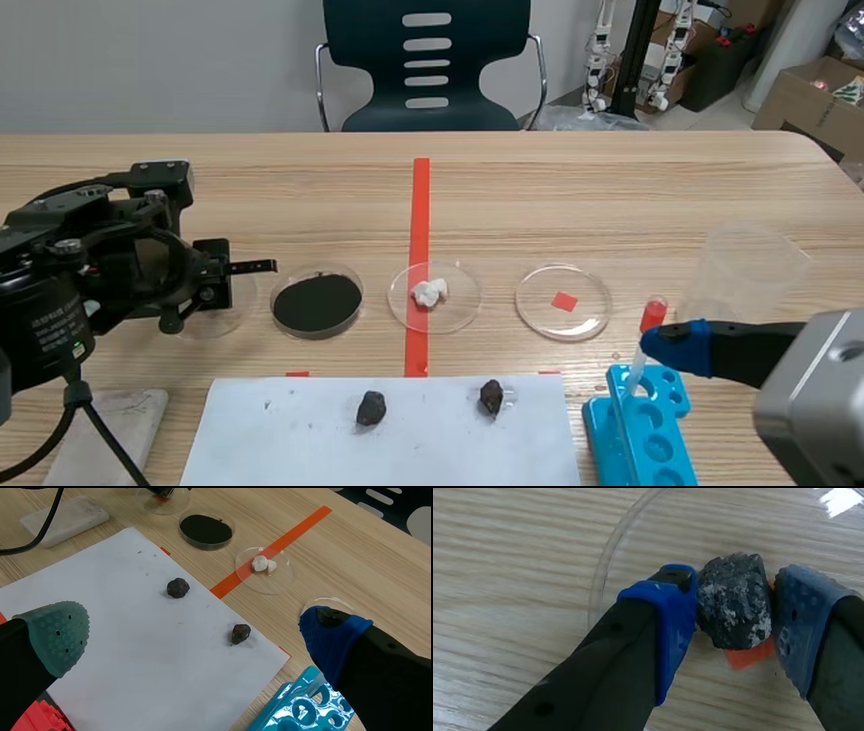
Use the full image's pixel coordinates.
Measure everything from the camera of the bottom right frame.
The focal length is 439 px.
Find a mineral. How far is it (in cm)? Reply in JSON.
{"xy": [733, 600], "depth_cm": 12.9}
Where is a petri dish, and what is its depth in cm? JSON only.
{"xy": [660, 526], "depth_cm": 13.2}
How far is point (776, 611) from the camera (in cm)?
13.5
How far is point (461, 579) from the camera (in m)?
0.137
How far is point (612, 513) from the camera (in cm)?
13.3
